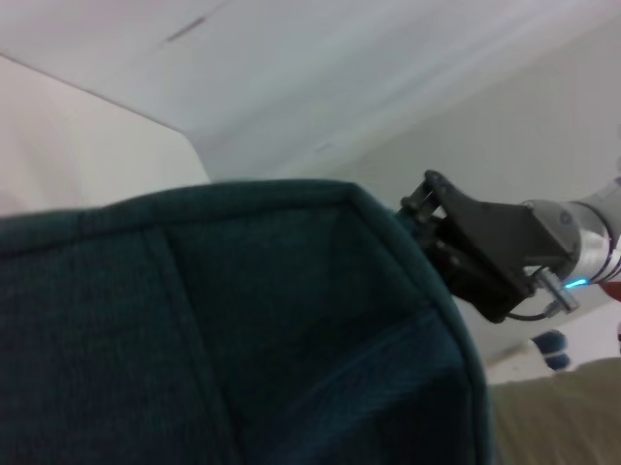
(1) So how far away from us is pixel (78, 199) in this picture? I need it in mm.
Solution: 509 millimeters.
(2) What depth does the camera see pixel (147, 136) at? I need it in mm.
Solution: 719 millimeters.
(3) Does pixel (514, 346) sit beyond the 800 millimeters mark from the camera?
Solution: Yes.
